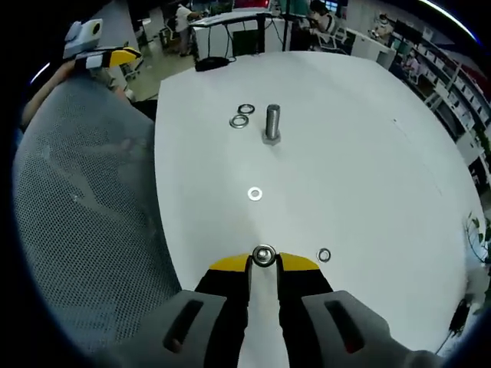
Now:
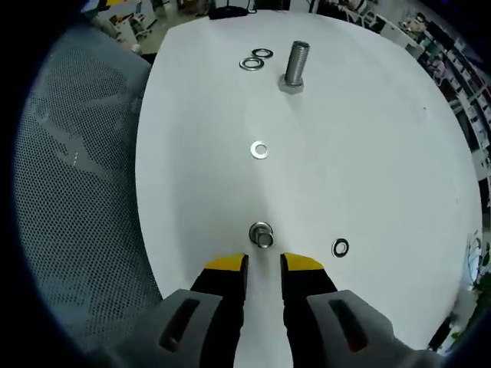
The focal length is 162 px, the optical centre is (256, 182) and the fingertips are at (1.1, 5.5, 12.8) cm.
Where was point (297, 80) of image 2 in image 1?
[275, 134]
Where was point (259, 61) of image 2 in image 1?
[245, 118]
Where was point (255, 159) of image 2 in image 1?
[251, 201]
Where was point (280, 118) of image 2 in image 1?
[266, 167]
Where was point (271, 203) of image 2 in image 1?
[268, 231]
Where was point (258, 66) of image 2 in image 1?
[244, 123]
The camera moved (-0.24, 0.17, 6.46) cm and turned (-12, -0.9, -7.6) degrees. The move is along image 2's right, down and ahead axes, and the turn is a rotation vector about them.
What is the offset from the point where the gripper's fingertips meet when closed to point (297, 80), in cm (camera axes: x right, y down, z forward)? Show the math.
Match in image 1: (275, 134)
Lens distortion: too large to triangulate
Depth ≈ 16.3 cm
Right of the camera ≈ 4.8 cm
Down from the camera ≈ -12.3 cm
From the fingertips = (right, down, depth) - fingertips = (4.8, -12.3, 16.3) - (1.1, 5.5, 12.8) = (3.7, -17.8, 3.5) cm
Between the fingers? no
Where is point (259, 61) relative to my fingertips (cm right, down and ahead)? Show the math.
Match in image 1: (245, 118)
Lens distortion: too large to triangulate
Depth ≈ 20.0 cm
Right of the camera ≈ 0.4 cm
Down from the camera ≈ -18.8 cm
From the fingertips = (right, down, depth) - fingertips = (0.4, -18.8, 20.0) - (1.1, 5.5, 12.8) = (-0.7, -24.3, 7.2) cm
Between the fingers? no
